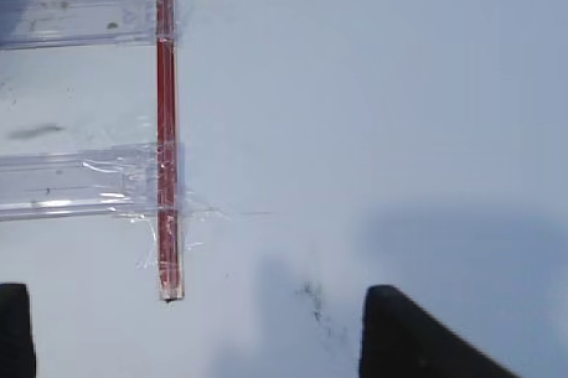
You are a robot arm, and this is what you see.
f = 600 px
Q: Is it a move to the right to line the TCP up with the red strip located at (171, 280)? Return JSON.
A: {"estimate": false}
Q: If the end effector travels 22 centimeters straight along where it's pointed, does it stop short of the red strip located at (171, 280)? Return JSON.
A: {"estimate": false}
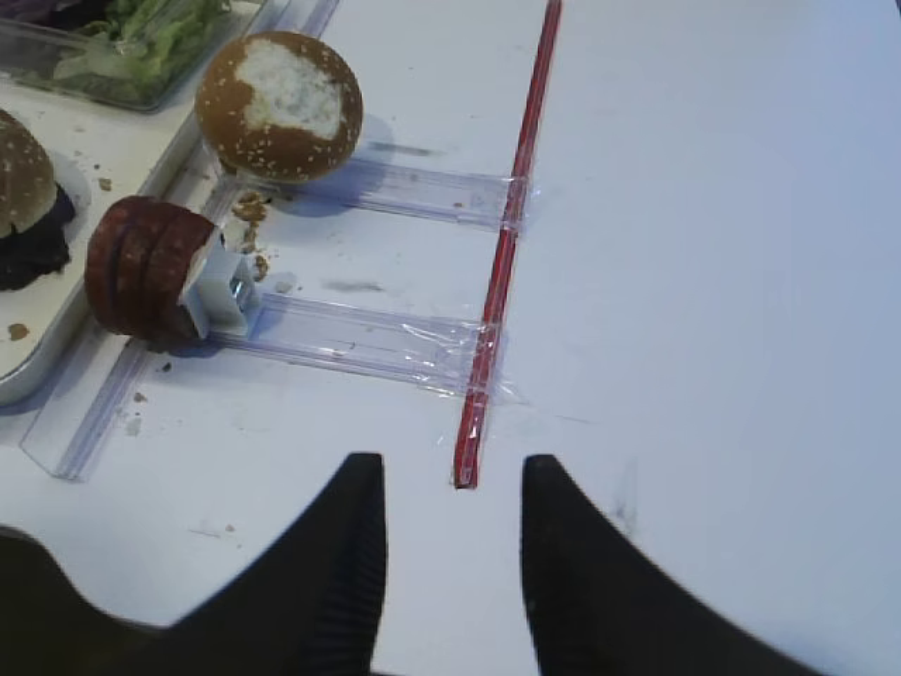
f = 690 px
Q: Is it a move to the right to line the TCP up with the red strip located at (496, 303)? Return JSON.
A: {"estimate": true}
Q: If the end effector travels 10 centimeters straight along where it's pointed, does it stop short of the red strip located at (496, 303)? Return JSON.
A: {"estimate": true}
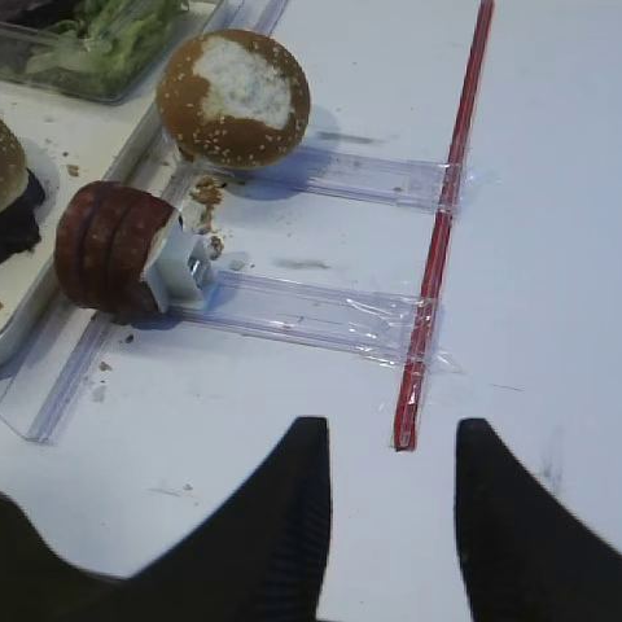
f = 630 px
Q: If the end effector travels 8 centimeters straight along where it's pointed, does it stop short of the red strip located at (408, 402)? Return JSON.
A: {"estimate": true}
